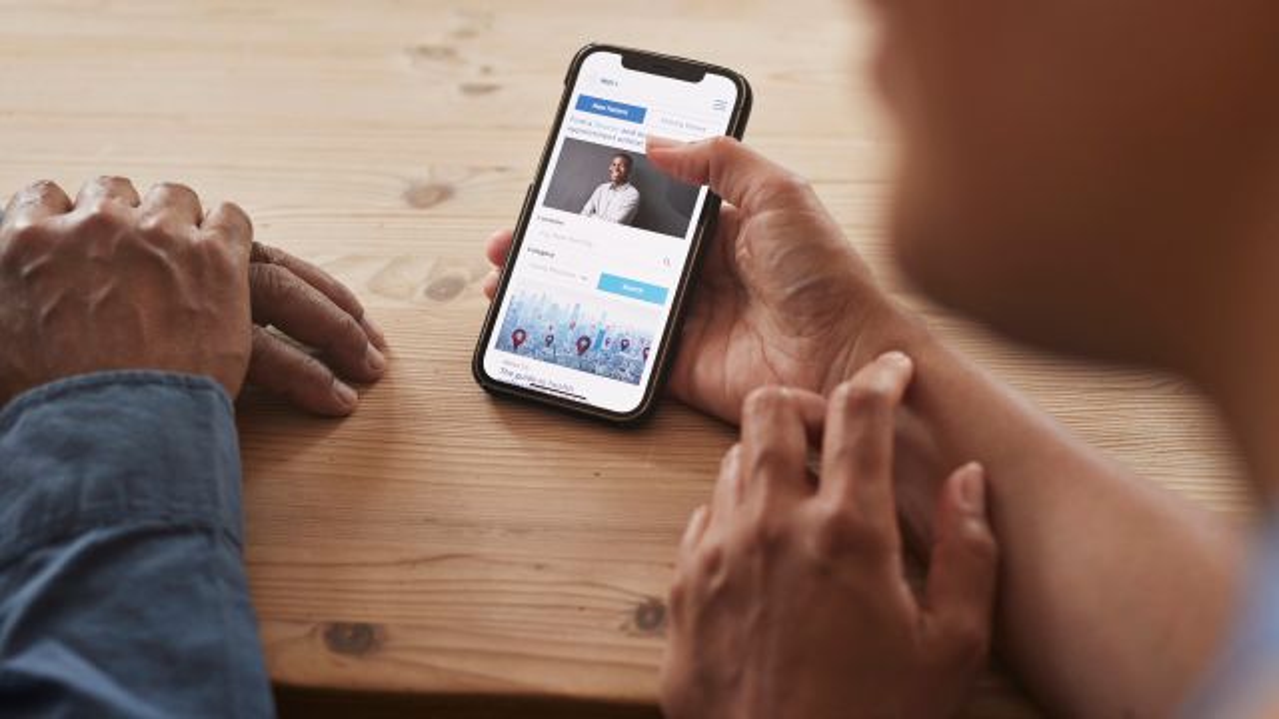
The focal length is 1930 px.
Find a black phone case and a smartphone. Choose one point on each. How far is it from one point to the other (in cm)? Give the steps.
Black phone case: pixel (688, 272), depth ≈ 73.2 cm
Smartphone: pixel (608, 236), depth ≈ 74.2 cm
Difference in the image plane ≈ 3.4 cm
Depth difference = 74.2 - 73.2 = 1.0 cm
Total distance = √(difference in the image plane² + depth difference²) = √(3.4² + 1.0²) = 3.5 cm
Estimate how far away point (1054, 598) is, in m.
0.646
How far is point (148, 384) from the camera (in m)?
0.674
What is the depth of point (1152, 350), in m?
0.589
